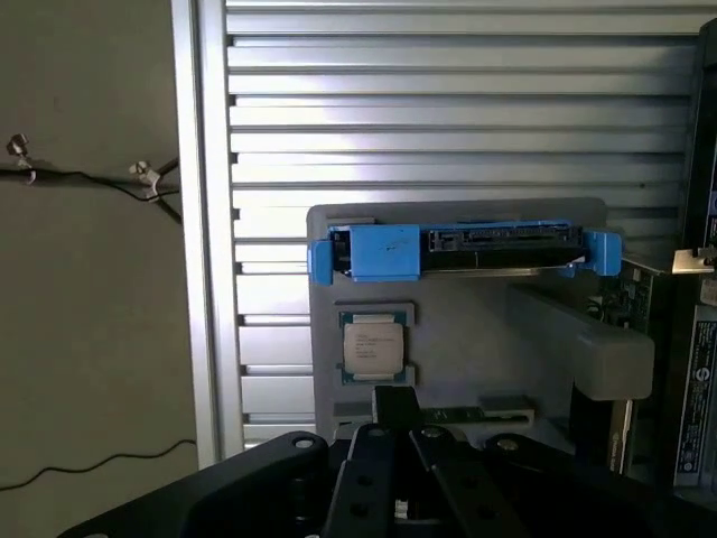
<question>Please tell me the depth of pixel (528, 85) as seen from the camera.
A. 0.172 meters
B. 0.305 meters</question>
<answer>B.</answer>
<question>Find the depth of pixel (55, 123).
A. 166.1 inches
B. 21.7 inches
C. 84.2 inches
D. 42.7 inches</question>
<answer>D.</answer>
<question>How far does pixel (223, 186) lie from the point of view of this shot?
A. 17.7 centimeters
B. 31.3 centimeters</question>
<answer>B.</answer>
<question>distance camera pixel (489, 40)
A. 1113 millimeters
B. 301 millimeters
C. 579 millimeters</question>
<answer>B.</answer>
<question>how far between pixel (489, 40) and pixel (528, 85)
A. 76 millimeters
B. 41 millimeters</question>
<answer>B.</answer>
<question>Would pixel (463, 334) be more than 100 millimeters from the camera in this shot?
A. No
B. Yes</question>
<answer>B.</answer>
